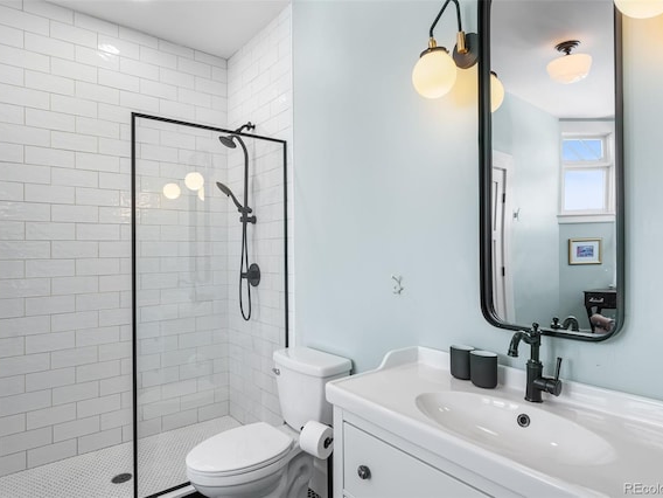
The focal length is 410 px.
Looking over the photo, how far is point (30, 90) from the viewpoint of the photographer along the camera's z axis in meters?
2.44

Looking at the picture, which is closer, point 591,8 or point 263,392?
point 591,8

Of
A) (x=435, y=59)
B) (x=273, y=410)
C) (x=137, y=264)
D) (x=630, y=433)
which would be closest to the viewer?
(x=630, y=433)

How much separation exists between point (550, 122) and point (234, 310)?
179 centimetres

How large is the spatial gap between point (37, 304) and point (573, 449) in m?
2.75

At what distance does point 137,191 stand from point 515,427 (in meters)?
1.83

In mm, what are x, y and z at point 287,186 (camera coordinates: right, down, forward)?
(-265, -378, 2490)

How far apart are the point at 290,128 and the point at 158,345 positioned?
141cm

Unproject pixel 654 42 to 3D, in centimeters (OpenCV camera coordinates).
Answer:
(83, -53, 107)

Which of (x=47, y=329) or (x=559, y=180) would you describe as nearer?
(x=559, y=180)

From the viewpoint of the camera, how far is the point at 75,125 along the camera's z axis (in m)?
2.59

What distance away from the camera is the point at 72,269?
2.56 m

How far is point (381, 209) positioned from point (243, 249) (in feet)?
2.99

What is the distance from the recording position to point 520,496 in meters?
0.82

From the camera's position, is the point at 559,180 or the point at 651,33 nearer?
the point at 651,33

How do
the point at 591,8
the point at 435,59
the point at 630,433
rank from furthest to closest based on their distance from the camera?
1. the point at 435,59
2. the point at 591,8
3. the point at 630,433

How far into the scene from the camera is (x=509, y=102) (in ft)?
4.62

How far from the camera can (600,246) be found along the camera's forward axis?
3.84 feet

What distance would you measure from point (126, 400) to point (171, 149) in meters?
1.71

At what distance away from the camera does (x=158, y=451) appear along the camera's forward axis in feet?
6.73

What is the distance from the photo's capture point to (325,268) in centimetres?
219

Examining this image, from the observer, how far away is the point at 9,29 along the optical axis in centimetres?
238

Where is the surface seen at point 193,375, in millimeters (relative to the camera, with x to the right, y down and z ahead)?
(-738, 675, 2189)
